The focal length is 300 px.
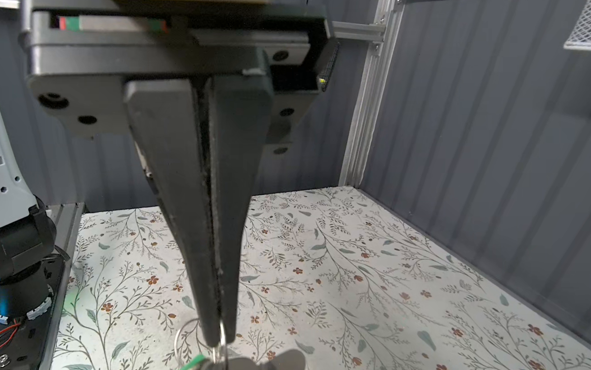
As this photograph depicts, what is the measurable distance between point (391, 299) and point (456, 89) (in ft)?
1.420

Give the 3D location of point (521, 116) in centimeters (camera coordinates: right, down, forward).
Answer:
(37.6, -10.6, 60.7)

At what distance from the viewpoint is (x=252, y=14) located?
10.4 centimetres

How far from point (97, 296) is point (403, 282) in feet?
1.663

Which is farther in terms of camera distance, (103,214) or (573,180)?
(103,214)

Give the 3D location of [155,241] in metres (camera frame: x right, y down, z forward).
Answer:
(-0.271, 0.102, 0.543)

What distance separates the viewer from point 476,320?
1.676 ft

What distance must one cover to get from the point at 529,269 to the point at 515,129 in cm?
22.9

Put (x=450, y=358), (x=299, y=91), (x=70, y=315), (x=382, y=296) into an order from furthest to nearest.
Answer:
1. (x=382, y=296)
2. (x=450, y=358)
3. (x=70, y=315)
4. (x=299, y=91)

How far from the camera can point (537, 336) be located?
0.506 m

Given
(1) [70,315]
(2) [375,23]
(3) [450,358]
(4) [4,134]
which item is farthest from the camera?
(2) [375,23]

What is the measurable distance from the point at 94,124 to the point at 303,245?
532 mm

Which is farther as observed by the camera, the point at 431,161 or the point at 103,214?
the point at 431,161

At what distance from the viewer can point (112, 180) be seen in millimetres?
643

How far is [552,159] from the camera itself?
573mm

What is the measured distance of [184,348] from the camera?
36.1cm

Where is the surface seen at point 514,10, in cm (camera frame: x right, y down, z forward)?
(35.9, -27.3, 61.0)

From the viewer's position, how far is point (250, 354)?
37.3 cm

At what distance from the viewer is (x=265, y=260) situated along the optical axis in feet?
1.812

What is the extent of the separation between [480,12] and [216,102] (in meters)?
0.725

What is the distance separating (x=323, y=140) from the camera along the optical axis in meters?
0.893

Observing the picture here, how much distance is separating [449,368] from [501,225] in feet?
1.060

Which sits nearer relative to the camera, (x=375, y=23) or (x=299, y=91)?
(x=299, y=91)
